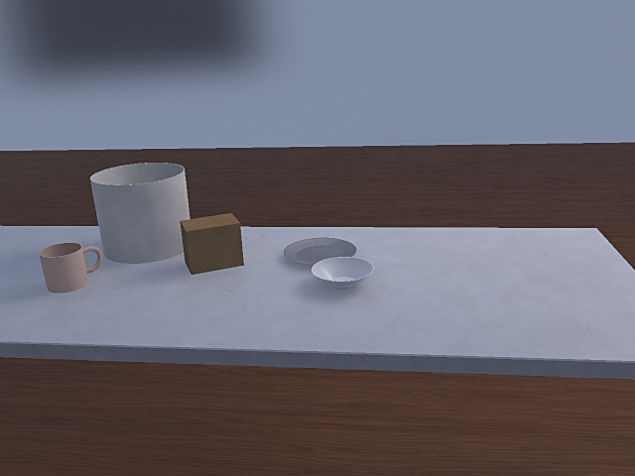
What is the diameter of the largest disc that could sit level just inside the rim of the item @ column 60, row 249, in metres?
0.073
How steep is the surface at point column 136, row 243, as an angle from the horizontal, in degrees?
89
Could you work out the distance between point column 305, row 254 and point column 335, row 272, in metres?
0.129
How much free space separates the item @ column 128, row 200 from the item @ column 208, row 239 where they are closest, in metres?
0.045
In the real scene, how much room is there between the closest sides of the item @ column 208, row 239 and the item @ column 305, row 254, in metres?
0.083
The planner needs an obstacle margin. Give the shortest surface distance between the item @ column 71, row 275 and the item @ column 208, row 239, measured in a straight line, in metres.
0.157
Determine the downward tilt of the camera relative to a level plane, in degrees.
20
